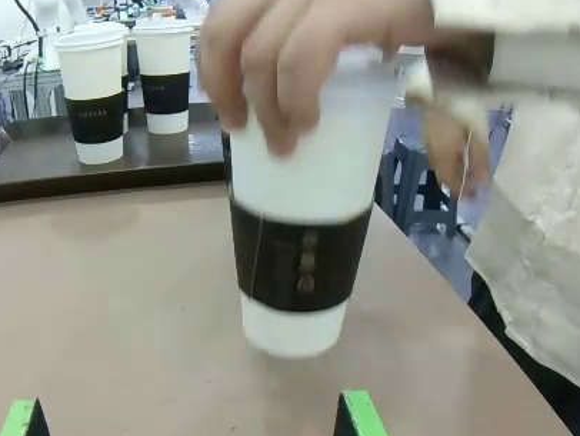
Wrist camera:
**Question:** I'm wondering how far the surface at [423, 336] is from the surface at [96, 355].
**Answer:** ~237 millimeters

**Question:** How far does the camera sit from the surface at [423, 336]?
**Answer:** The surface at [423, 336] sits about 369 millimeters away.

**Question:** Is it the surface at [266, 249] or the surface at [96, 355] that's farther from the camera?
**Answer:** The surface at [96, 355], I'd say.

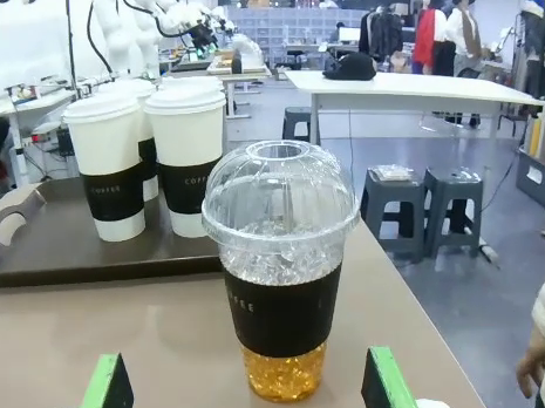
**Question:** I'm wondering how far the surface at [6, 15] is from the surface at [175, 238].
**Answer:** ~2263 millimeters

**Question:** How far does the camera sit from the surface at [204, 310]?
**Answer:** The surface at [204, 310] sits about 386 millimeters away.

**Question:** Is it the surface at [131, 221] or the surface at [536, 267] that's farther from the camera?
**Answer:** The surface at [536, 267], I'd say.

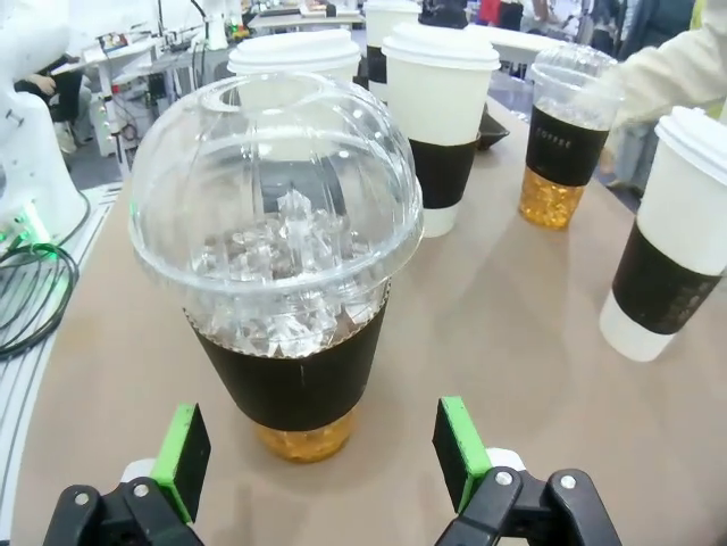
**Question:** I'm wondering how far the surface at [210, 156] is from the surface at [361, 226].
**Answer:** ~41 millimeters

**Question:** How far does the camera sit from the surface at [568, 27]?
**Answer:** The surface at [568, 27] sits about 4216 millimeters away.

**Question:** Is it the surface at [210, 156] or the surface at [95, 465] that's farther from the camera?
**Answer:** The surface at [95, 465], I'd say.

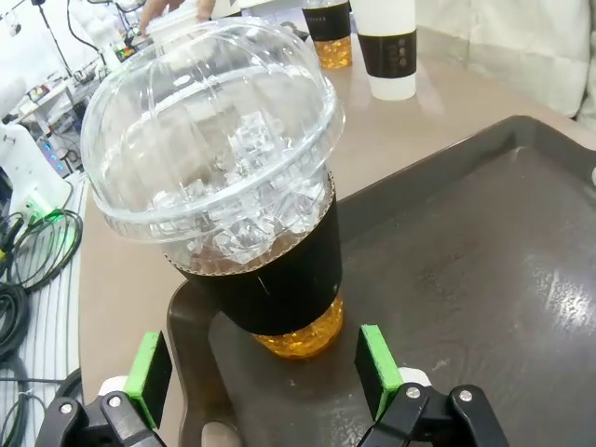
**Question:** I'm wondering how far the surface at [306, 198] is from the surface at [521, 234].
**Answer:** ~205 millimeters

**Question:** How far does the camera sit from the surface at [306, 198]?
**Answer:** The surface at [306, 198] sits about 105 millimeters away.

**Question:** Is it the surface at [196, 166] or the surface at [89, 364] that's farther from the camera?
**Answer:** The surface at [89, 364], I'd say.

